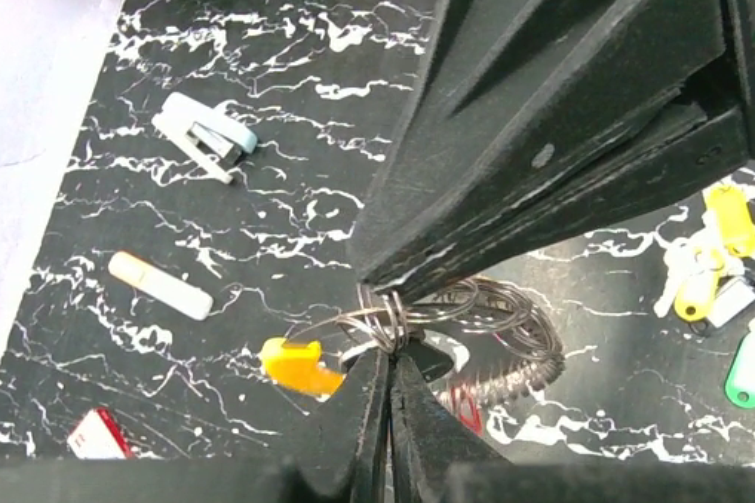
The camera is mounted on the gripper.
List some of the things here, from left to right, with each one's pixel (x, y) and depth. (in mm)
1. red and white box: [98, 436], 495 mm
2. yellow plastic tag: [694, 300], 364 mm

